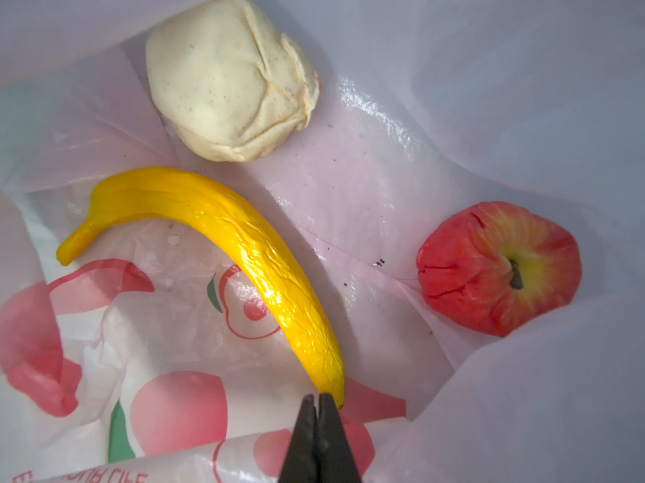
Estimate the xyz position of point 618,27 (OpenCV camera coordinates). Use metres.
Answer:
(0.212, -0.145, 0.209)

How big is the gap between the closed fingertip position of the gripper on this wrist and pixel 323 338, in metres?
0.059

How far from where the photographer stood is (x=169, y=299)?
16.9cm

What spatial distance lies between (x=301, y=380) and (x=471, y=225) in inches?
5.28

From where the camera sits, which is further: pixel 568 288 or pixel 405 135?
pixel 405 135

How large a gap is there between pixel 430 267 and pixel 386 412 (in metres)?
0.099

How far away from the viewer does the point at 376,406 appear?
181 millimetres

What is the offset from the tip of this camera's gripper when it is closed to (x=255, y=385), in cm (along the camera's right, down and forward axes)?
(-4.0, 3.5, 8.1)

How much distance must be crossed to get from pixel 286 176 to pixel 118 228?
11.0cm

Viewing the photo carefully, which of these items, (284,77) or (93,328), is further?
(93,328)

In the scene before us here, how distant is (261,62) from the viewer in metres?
0.122

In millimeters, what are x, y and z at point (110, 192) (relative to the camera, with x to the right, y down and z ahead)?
(-119, -26, 149)

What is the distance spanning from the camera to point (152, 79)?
4.68 inches

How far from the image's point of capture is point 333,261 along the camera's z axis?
0.181 meters

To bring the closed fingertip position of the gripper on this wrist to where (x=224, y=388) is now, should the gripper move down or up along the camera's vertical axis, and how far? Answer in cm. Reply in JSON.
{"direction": "down", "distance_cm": 3.5}

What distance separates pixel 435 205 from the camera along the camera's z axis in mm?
190

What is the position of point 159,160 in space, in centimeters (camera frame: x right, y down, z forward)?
(-10.4, -4.8, 17.2)

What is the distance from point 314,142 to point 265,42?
0.066 meters

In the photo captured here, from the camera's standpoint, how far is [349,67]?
0.185 m

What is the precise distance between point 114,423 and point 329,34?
0.267m

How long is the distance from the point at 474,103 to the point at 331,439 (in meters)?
0.211

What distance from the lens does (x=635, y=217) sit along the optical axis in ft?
0.676

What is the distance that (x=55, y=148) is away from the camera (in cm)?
16.5

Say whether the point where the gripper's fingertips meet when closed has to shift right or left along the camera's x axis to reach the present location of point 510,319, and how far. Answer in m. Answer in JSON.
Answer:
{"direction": "right", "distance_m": 0.100}

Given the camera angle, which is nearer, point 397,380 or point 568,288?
point 568,288
